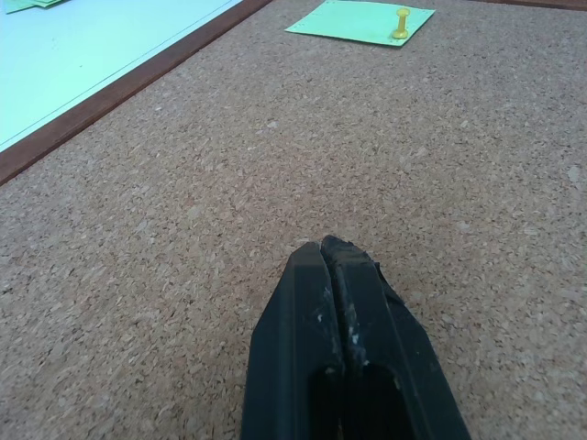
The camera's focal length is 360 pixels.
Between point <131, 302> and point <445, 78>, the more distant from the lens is point <445, 78>.
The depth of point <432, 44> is 18.4 cm.
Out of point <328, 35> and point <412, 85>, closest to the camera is point <412, 85>.
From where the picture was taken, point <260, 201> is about 12.5 cm away.
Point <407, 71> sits 17.0 cm from the camera.
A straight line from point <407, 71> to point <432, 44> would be 3.1 cm long.
